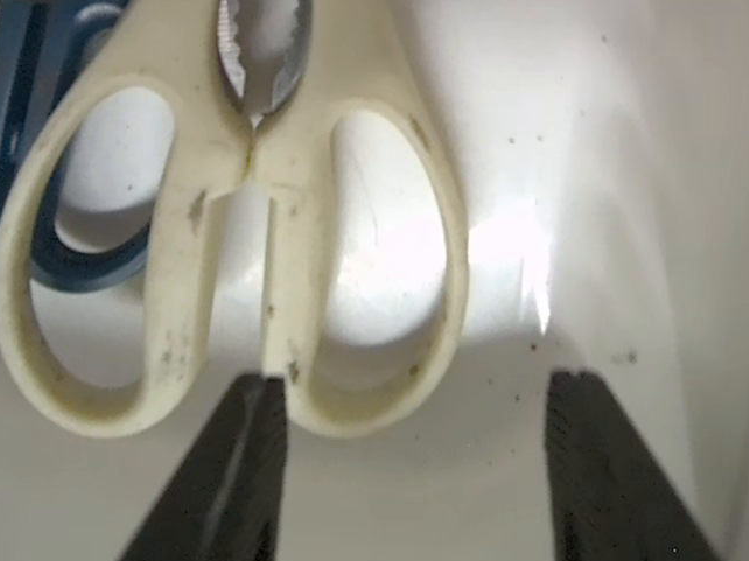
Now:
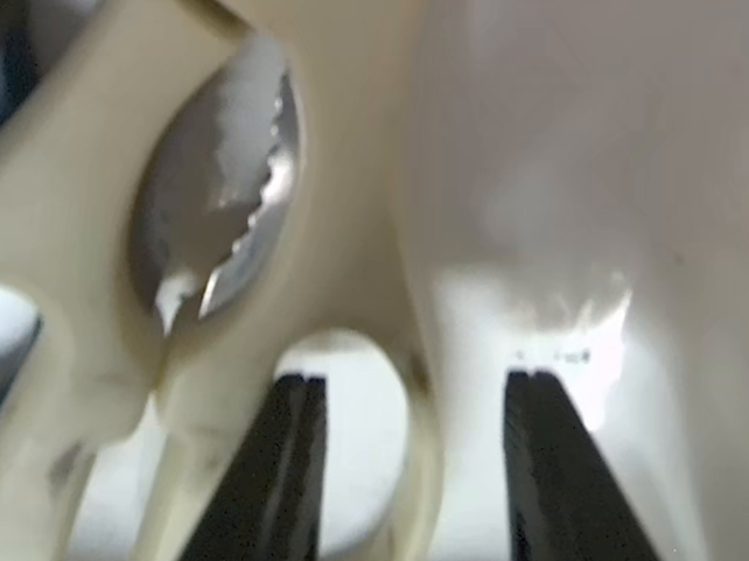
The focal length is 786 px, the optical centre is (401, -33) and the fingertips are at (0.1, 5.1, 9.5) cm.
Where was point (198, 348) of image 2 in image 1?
[272, 126]
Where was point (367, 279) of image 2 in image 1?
[369, 64]
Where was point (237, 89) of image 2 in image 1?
out of view
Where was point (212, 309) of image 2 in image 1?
[278, 104]
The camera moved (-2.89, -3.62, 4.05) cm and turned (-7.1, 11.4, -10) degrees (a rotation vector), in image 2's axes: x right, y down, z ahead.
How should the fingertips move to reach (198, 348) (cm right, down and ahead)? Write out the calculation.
Same point in image 1: (272, 126)
Lens distortion: small
Without the rotation = (272, 126) rotated by (7.1, -11.4, 10) degrees = (89, -7)
Parallax in y = -7 - 348 = -355 px
Pixels from centre = -7 - (-33) = 26 px
Depth = (focal length · move down - pixels from centre · move ahead) / parallax = (786 · (-3.62) - 26 · 4.05) / (-355) = (-2845.32 - 105.3) / (-355) = -2950.62 / (-355) = 8.3 cm
Right of the camera ≈ -2.2 cm
Down from the camera ≈ 3.8 cm
Offset = (right, down, depth) - fingertips = (-2.2, 3.8, 8.3) - (0.1, 5.1, 9.5) = (-2.3, -1.3, -1.2) cm
Would closing now pinch that exact spot? maybe
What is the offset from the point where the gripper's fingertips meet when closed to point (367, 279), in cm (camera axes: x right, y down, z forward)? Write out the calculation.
Same point in image 1: (369, 64)
Lens distortion: small
Without the rotation = (369, 64) rotated by (7.1, -11.4, 10) degrees = (202, -53)
Parallax in y = -53 - 279 = -332 px
Pixels from centre = -53 - (-33) = -20 px
Depth = (focal length · move down - pixels from centre · move ahead) / parallax = (786 · (-3.62) - (-20) · 4.05) / (-332) = (-2845.32 - (-81)) / (-332) = -2764.32 / (-332) = 8.3 cm
Right of the camera ≈ -0.4 cm
Down from the camera ≈ 3.1 cm
Offset = (right, down, depth) - fingertips = (-0.4, 3.1, 8.3) - (0.1, 5.1, 9.5) = (-0.5, -2.0, -1.2) cm
Would closing now pinch that exact spot? no
